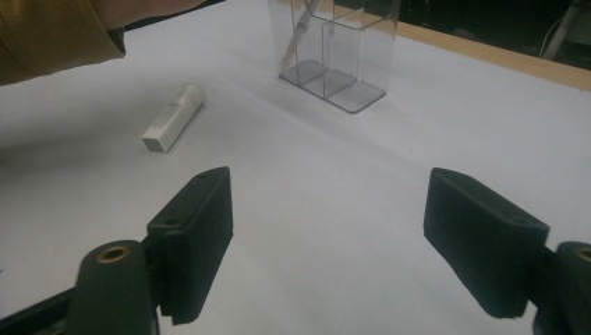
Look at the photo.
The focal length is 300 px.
In the real scene, the short white marker at x=173, y=117 and the tan sleeve at x=55, y=35 are separated by 0.106 m, point to point.
To grasp the short white marker, the gripper must open about 0.025 m.
In terms of distance to the camera, between the tan sleeve and the short white marker the larger belongs to the short white marker.
